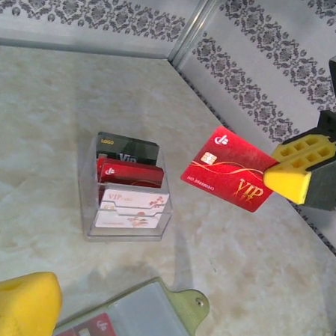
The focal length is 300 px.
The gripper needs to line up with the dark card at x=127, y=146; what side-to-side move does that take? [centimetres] left 10.6 cm
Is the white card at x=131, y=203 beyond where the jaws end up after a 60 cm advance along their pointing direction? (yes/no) no
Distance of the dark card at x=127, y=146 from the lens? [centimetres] 39.3 cm
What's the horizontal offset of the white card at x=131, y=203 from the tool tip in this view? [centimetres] left 9.6 cm
